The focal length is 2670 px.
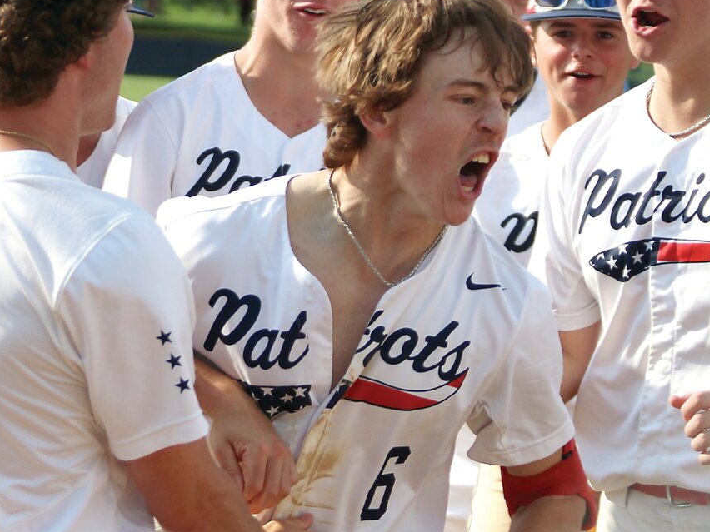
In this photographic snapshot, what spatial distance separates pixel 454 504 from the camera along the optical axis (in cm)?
1028

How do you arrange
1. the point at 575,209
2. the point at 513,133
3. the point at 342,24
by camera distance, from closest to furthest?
the point at 342,24 → the point at 575,209 → the point at 513,133

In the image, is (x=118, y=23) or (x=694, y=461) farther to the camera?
(x=694, y=461)

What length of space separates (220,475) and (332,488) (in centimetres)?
122

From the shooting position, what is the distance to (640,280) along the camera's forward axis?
6929mm

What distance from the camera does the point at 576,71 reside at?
9525 millimetres

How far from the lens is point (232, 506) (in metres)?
4.69

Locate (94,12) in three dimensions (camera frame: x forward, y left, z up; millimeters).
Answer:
(4508, 440, 428)

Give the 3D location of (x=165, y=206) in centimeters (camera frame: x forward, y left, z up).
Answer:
(627, 44, 14)

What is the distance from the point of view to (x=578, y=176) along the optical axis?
7.43 m

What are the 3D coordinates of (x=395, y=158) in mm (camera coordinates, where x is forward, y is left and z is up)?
(5929, -90, 239)

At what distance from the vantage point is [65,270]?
4123 millimetres

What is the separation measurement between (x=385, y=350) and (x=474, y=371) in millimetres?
220

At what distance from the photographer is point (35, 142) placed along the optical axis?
4.50 metres

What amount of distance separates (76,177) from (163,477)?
524mm

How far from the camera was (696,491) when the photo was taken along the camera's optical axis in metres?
6.79

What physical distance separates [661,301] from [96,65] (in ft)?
8.19

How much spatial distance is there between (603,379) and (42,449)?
3.10 metres

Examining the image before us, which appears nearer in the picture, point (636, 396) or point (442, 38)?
point (442, 38)

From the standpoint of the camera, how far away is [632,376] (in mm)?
7051

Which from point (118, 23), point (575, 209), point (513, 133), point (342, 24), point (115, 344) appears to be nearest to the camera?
point (115, 344)

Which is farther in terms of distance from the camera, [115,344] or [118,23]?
[118,23]

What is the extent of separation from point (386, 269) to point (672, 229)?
110cm
